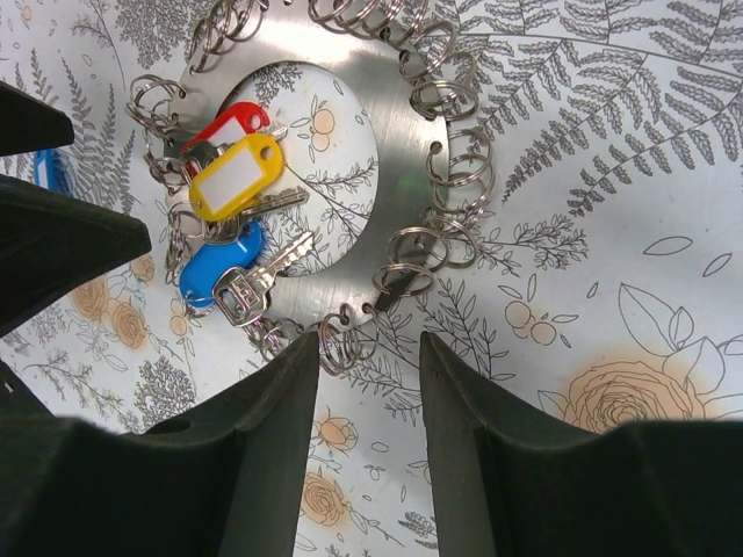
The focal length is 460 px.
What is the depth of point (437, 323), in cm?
17.3
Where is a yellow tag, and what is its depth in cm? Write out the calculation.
Position in the image: (251, 165)
Endpoints: (220, 157), (252, 198)
Apparent size = √((252 - 220)² + (198 - 157)²) = 52 px
Real size ≈ 2.3 cm
Distance from the camera = focal length × real size / apparent size = 460 × 2.3 / 52 = 20.3 cm
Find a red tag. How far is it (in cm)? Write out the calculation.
Position in the image: (233, 124)
Endpoints: (216, 119), (229, 143)
Apparent size = √((229 - 216)² + (143 - 119)²) = 27 px
Real size ≈ 1.2 cm
Distance from the camera = focal length × real size / apparent size = 460 × 1.2 / 27 = 20.4 cm
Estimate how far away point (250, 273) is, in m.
0.201
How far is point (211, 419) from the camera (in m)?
0.077
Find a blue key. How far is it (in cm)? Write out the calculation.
Position in the image: (213, 260)
Endpoints: (183, 298), (257, 224)
Apparent size = √((257 - 183)² + (298 - 224)²) = 105 px
Real size ≈ 4.8 cm
Distance from the camera = focal length × real size / apparent size = 460 × 4.8 / 105 = 21.0 cm
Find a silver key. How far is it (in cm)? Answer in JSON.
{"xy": [240, 290], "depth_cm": 20.0}
